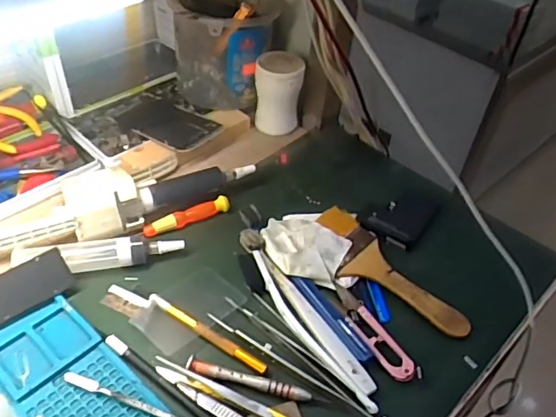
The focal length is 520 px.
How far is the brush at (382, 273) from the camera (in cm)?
46.8
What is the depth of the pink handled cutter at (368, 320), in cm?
42.7
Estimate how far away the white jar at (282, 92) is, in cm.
61.6
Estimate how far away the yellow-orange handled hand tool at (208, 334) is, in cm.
41.8
